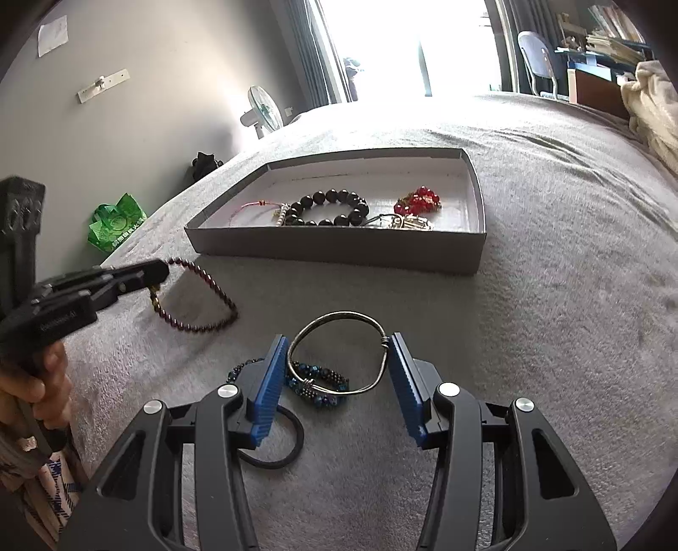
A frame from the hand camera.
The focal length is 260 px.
The green bag near [117, 225] has a depth from the camera of 95.5 cm.
Measured from the camera, the farther of the surface at [403, 324] and the grey box tray near [339, 250] is the grey box tray near [339, 250].
The fan near [265, 110] sits 152.3 cm from the camera.
Along the camera's viewing axis, the surface at [383, 222] is 23.9 cm out.
From the viewpoint of this photo, the surface at [384, 312] is 16.5 cm away.
